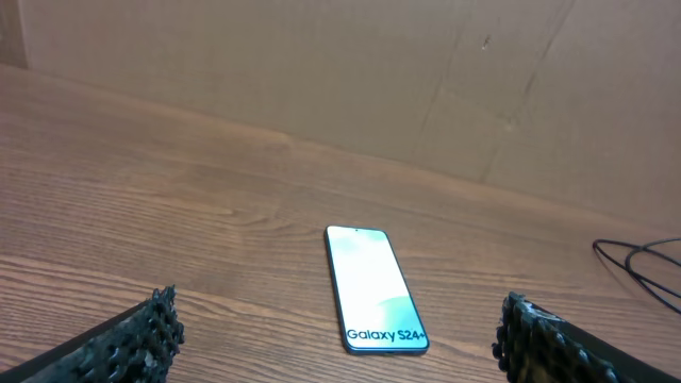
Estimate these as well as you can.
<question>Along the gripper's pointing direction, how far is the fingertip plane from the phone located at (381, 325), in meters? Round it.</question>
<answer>0.15 m</answer>
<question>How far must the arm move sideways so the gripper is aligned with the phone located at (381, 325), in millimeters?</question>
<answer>right: 35 mm</answer>
